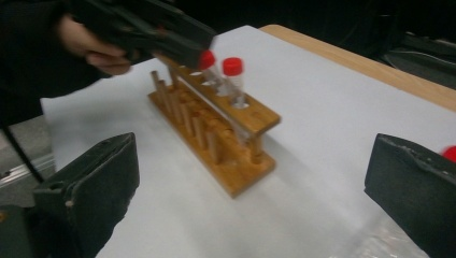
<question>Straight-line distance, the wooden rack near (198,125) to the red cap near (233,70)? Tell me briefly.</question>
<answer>Straight-line distance, the wooden rack near (198,125) to the red cap near (233,70): 81 mm.</answer>
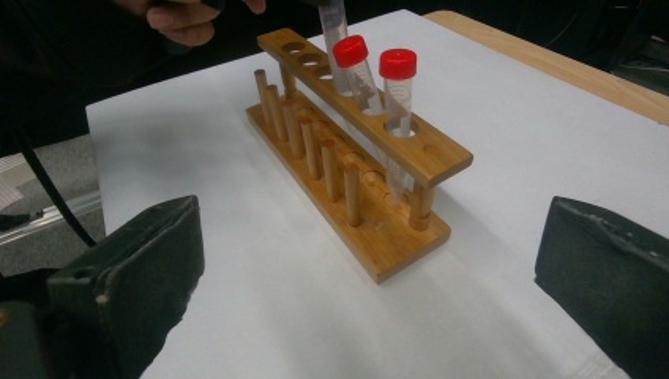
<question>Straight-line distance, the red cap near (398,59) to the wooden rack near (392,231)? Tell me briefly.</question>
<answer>Straight-line distance, the red cap near (398,59) to the wooden rack near (392,231): 120 mm.</answer>
